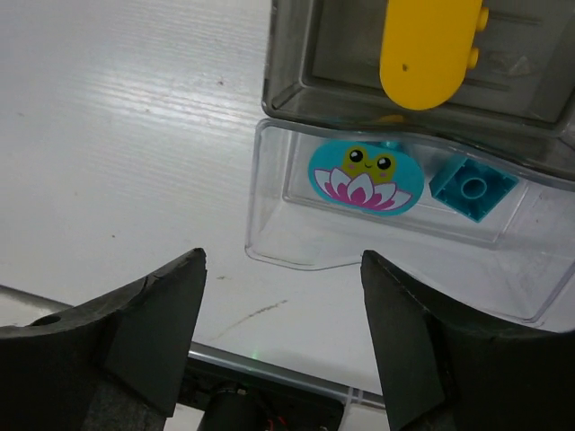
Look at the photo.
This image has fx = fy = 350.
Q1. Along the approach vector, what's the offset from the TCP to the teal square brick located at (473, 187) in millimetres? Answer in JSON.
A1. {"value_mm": 56}

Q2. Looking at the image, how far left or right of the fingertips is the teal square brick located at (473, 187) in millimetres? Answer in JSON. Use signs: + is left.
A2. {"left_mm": -105}

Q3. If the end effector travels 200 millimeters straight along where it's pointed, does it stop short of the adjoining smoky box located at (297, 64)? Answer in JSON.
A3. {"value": false}

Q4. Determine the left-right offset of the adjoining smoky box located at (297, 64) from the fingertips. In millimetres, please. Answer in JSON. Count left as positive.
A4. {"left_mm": -6}

